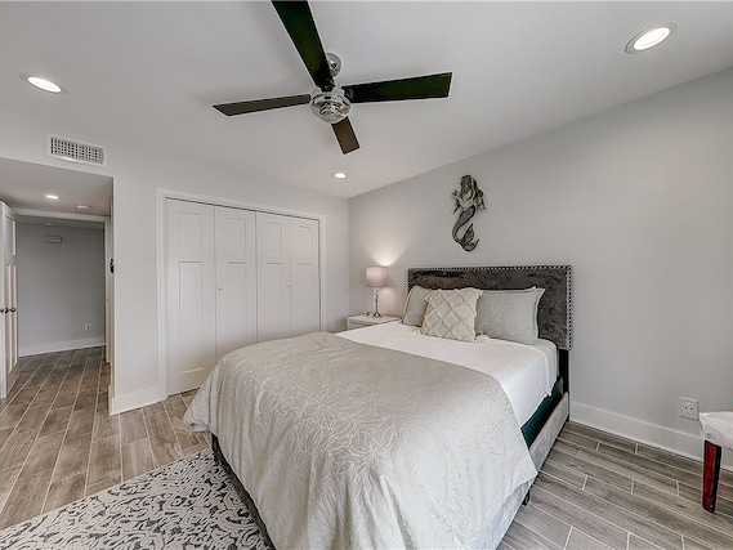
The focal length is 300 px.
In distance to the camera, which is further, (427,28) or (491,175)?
(491,175)

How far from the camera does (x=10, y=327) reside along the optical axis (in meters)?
3.31

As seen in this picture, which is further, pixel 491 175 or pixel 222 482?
pixel 491 175

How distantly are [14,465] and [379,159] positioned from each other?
3553 millimetres

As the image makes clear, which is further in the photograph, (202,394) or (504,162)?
(504,162)

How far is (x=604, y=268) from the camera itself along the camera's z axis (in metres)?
2.22

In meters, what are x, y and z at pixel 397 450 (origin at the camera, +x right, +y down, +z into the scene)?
(0.10, 0.56, 0.96)

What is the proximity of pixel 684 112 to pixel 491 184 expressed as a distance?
134cm

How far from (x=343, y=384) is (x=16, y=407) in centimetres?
348

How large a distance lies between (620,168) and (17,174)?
4.84 meters

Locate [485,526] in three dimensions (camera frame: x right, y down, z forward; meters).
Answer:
(0.45, 0.95, 1.13)

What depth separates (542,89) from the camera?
193cm

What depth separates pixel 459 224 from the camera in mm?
3126

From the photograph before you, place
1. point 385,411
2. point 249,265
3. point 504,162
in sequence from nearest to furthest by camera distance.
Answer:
point 385,411 → point 504,162 → point 249,265

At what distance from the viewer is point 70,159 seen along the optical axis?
257 cm

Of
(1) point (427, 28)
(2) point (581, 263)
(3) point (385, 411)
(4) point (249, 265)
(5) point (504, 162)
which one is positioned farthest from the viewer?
(4) point (249, 265)

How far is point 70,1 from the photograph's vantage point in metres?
1.39

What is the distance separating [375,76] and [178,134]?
1813mm

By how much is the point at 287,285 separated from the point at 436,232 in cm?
202

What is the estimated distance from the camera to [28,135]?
95.6 inches

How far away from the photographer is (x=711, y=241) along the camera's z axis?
1.79 meters

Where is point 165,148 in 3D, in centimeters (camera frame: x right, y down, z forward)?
(-186, -118, 291)

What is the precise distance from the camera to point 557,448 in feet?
6.69
